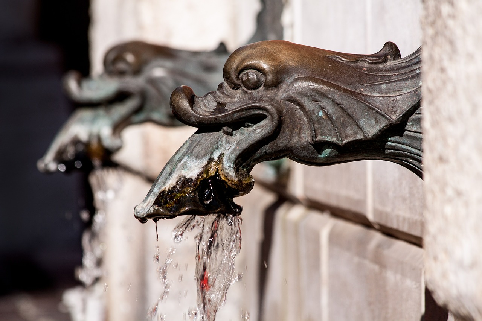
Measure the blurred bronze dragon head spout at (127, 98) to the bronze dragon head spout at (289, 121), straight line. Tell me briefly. I'd say 25.0 inches.
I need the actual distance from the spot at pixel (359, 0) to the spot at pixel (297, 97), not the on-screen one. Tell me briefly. roughly 16.2 inches
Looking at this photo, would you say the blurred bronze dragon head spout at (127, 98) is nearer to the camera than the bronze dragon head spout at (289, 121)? no
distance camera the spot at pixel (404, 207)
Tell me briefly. That's 41.8 inches.
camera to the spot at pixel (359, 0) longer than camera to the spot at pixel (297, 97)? yes
